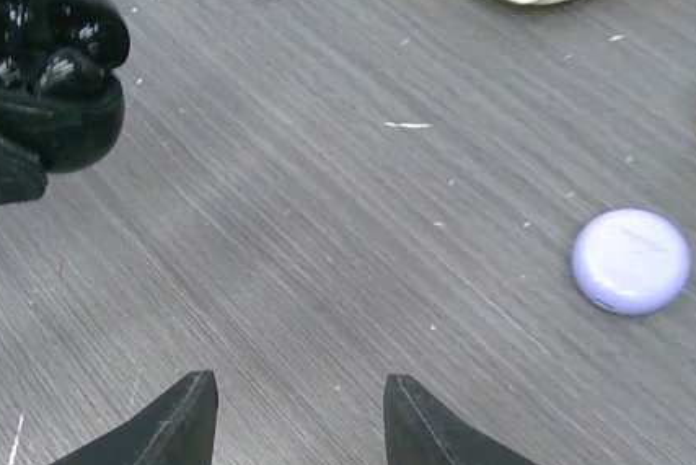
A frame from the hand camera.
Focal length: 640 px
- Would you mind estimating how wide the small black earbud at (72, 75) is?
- Somewhere near 1.6 cm.
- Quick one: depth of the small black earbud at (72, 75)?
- Depth: 16.4 cm.
